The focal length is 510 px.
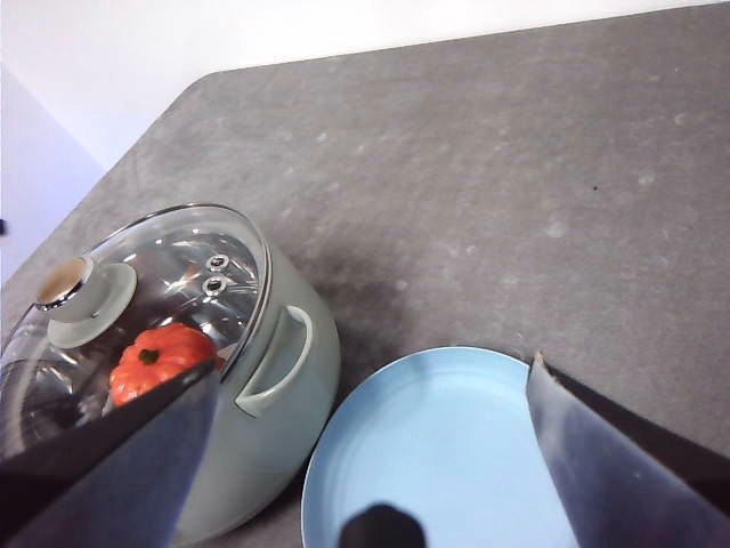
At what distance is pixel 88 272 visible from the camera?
342mm

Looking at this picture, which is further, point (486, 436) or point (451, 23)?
point (451, 23)

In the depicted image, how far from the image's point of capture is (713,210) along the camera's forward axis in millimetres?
403

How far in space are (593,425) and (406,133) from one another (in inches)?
22.27

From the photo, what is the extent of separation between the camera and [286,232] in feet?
1.961

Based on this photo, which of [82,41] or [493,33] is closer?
[493,33]

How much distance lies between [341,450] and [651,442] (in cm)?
32.5

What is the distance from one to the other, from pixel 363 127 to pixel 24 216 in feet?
3.166

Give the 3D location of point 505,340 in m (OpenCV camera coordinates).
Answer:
(0.103, 0.054, 0.404)

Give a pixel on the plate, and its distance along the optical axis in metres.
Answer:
[432, 458], 0.367 metres

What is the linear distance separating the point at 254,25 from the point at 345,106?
0.281m

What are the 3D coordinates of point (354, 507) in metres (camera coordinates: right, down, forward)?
(-0.014, 0.167, 0.366)

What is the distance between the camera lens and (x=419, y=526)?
342mm

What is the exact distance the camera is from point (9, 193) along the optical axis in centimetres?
117.9

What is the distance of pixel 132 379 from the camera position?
38.3cm

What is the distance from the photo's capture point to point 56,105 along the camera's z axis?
52.22 inches

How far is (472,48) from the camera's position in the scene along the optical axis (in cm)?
69.2

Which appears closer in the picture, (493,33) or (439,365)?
(439,365)
